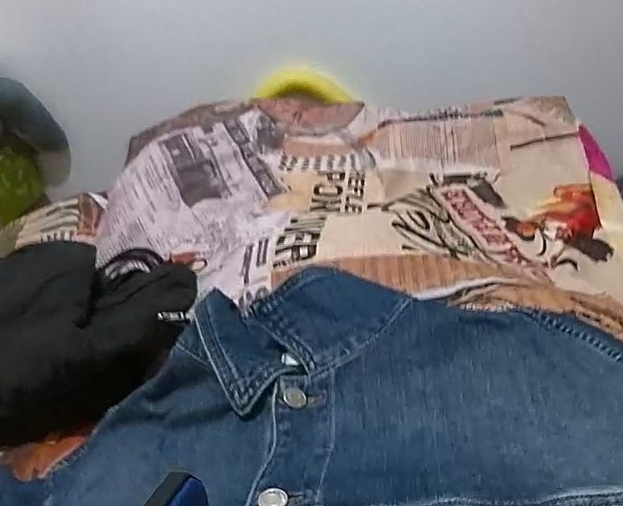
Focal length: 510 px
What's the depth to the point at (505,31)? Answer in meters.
approximately 1.34 m
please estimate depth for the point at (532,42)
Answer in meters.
approximately 1.34 m
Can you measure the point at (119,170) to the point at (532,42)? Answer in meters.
approximately 1.43 m
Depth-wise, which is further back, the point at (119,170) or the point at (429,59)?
the point at (119,170)
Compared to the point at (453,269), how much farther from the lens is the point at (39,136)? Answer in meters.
approximately 1.19 m
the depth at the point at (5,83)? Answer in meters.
approximately 1.43 m
